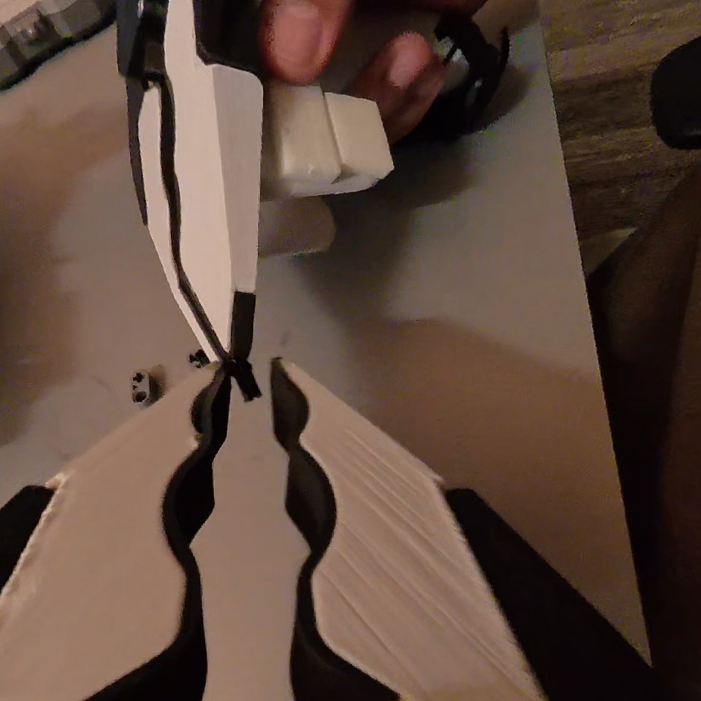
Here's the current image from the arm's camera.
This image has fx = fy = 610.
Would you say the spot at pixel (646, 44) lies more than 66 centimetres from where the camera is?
Yes
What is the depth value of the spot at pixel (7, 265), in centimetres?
28.0 centimetres or so.
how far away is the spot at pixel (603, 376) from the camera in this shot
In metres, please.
Its depth is about 0.212 metres.
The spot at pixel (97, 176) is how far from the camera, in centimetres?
The spot at pixel (97, 176) sits about 30.2 centimetres away.
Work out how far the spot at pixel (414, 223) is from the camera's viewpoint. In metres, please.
Looks like 0.247 metres.
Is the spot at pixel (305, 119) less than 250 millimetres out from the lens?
Yes
